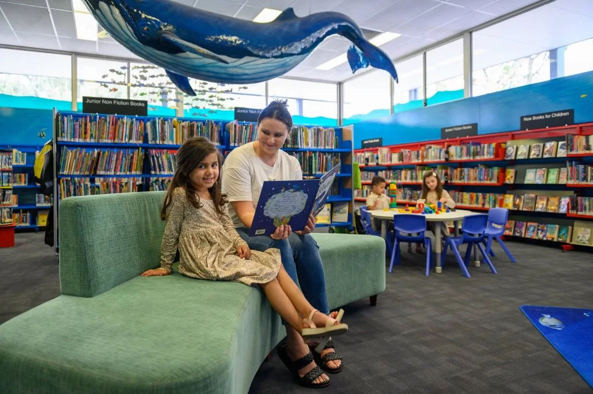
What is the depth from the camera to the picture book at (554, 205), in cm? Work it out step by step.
Edges: (553, 196), (553, 212)
Actual size across the line of sight ≈ 22.7 cm
Size in the image = 212 − 196 = 16 px
Focal length ≈ 390 px
Distance = focal length × actual size ÷ size in the image = 390 × 22.7 ÷ 16 = 553.3 cm
